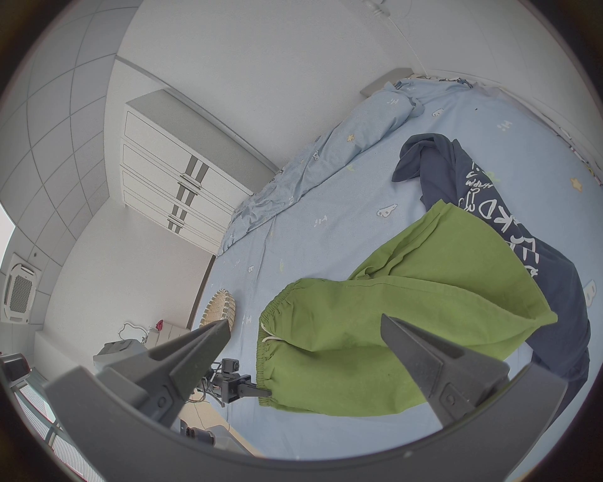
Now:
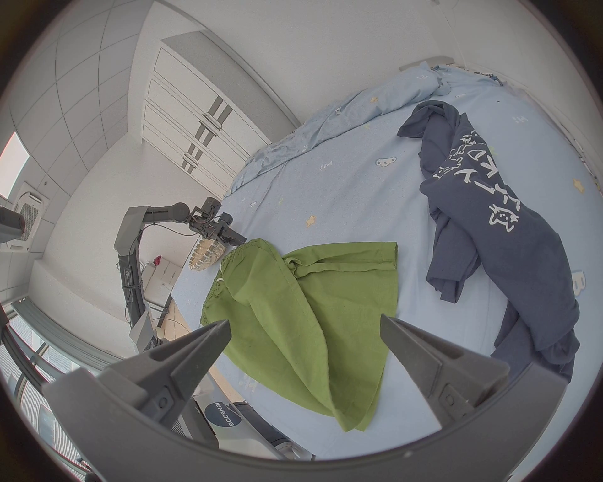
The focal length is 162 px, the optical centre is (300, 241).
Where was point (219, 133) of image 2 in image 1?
[200, 192]
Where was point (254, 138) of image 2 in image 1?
[235, 192]
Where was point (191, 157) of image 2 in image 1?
[176, 218]
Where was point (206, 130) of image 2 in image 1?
[187, 190]
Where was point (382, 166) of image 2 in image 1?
[383, 219]
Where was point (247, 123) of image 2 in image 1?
[225, 178]
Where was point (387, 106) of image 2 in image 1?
[365, 142]
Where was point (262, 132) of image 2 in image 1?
[242, 184]
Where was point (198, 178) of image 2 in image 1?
[187, 237]
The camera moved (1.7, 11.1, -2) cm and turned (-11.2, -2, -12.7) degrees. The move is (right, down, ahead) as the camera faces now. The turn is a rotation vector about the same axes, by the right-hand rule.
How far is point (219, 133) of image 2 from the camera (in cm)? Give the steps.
Match in image 1: (200, 192)
Lens distortion: too large to triangulate
Depth by eye ≈ 133.5 cm
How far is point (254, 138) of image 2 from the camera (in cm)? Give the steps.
Match in image 1: (235, 192)
Lens distortion: too large to triangulate
Depth by eye ≈ 133.4 cm
